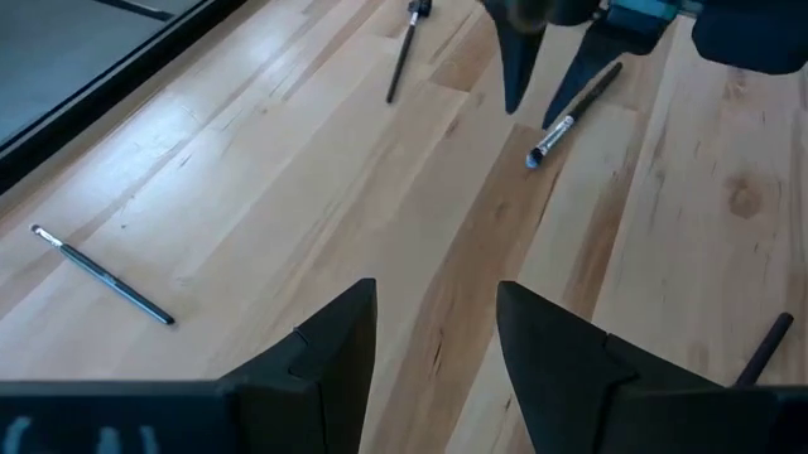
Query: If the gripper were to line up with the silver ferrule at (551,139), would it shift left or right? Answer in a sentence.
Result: To center on the silver ferrule at (551,139), the arm must translate right.
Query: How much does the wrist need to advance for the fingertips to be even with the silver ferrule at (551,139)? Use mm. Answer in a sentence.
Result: The forward offset of the silver ferrule at (551,139) from the gripper's fingertips along the tool axis is 200 millimeters.
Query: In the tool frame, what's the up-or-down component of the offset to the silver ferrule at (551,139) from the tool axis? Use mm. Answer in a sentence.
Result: For the arm to point straight at the silver ferrule at (551,139), its up/down shift in the gripper's own frame is 18 millimeters up.
